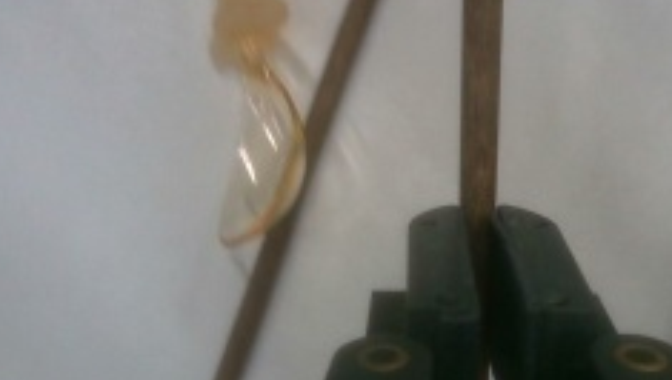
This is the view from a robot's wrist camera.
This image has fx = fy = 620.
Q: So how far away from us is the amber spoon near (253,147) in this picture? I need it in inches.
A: 6.3 in
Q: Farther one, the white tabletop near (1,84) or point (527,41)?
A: the white tabletop near (1,84)
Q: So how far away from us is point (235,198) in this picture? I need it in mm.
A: 158 mm
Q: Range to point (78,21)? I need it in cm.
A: 17.8 cm
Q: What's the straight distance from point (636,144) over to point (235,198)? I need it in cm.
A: 9.7 cm
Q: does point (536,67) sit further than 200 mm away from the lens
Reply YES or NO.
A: NO
